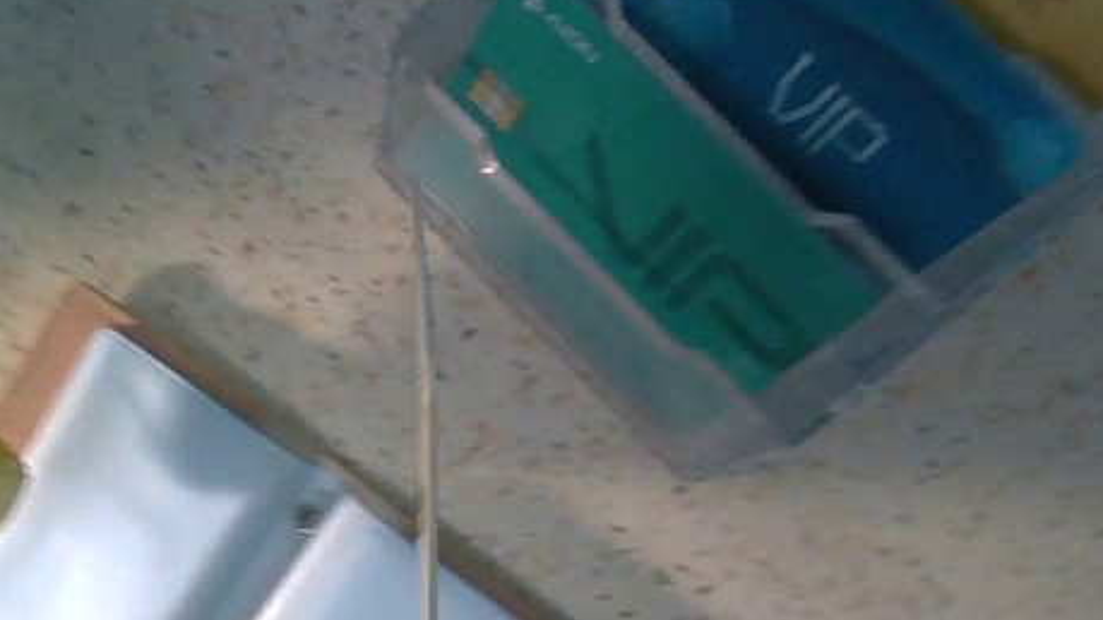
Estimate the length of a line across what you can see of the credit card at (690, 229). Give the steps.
True size ≈ 8.6 cm
Edge pixels: (480, 28), (814, 347)
Size in the image = √((814 − 480)² + (347 − 28)²) = 462 px
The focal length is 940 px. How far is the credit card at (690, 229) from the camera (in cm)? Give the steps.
Depth = focal length × true size ÷ size in the image = 940 × 8.6 ÷ 462 = 17.5 cm
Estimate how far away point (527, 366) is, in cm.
21.7
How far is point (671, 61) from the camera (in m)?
0.17
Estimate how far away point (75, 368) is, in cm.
23.5
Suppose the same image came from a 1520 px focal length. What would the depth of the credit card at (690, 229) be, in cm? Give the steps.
Depth = focal length × true size ÷ size in the image = 1520 × 8.6 ÷ 462 = 28.3 cm
